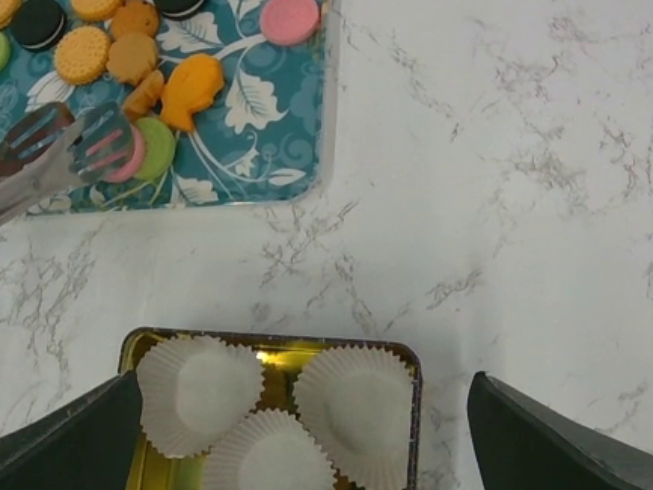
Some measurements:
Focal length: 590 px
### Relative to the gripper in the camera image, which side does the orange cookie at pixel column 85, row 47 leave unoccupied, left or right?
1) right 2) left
1

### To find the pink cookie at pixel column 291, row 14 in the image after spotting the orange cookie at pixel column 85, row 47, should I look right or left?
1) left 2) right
2

